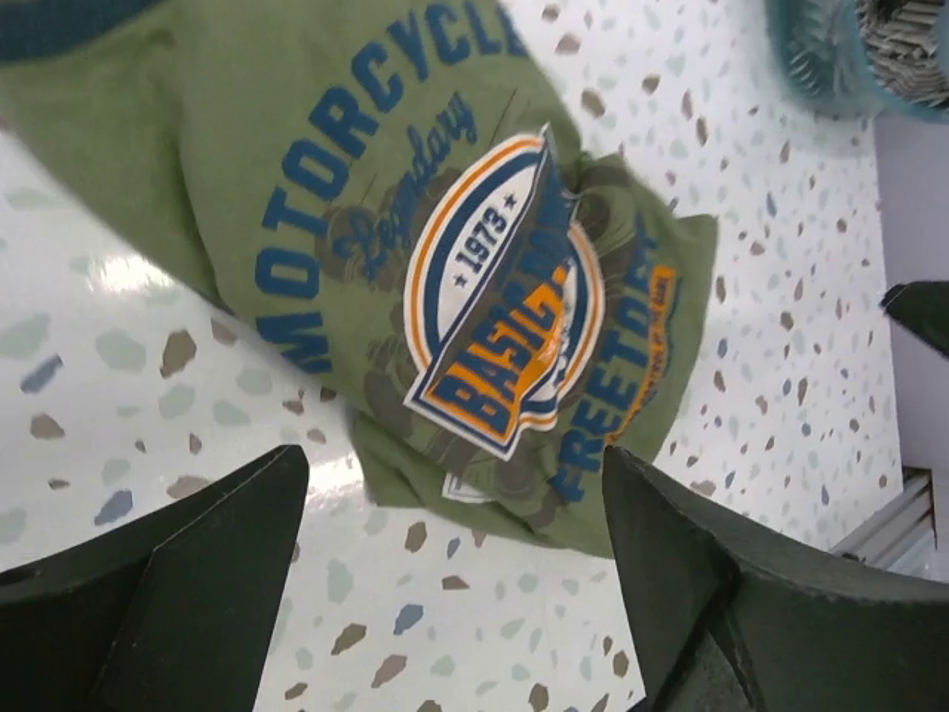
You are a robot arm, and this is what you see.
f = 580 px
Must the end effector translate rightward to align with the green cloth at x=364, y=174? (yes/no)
No
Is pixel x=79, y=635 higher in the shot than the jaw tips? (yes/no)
No.
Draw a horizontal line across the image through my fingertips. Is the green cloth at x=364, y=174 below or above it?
The green cloth at x=364, y=174 appears above the fingertips in the image.
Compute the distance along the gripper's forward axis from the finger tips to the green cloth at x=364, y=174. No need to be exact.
The green cloth at x=364, y=174: 15 cm.
